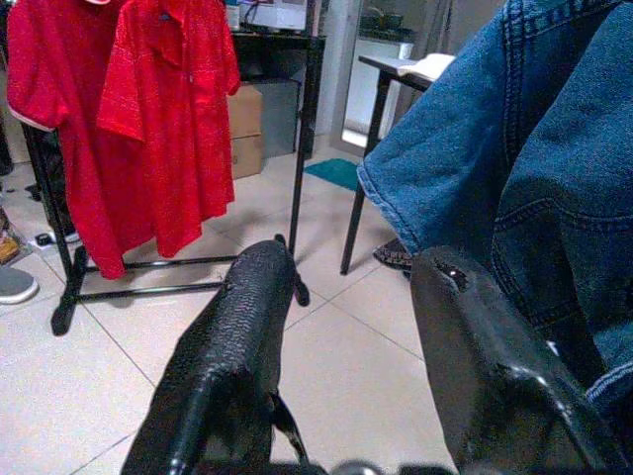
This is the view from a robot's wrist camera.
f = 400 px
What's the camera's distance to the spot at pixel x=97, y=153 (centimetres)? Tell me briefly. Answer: About 90.3 cm from the camera.
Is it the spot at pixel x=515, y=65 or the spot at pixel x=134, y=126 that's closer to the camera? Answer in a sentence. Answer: The spot at pixel x=515, y=65 is nearer the lens.
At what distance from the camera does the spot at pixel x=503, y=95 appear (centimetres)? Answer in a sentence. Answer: I'd say 18.3 cm.
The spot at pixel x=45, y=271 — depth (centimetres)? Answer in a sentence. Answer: Its depth is about 117.8 cm.
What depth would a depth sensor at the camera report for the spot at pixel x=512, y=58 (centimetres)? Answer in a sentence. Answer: It's about 17.7 cm away.
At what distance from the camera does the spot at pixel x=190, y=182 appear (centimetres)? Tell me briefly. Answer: Estimated at 104.2 cm.
